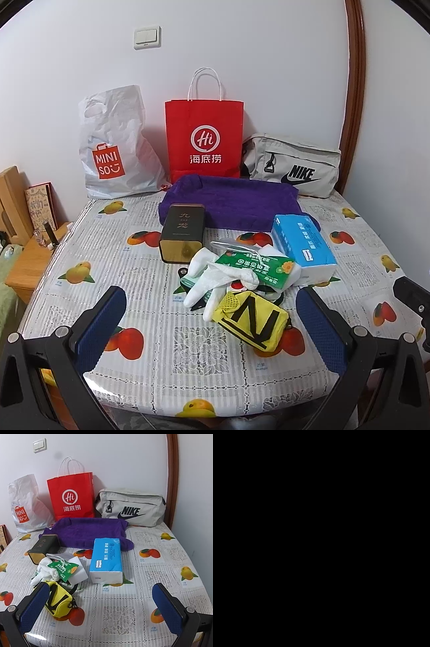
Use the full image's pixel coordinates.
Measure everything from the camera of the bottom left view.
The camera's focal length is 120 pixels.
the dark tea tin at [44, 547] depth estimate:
0.39 meters
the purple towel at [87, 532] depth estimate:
0.57 meters
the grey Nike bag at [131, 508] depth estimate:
0.56 meters
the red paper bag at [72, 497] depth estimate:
0.58 meters
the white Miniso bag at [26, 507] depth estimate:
0.51 meters
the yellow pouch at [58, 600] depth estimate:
0.27 meters
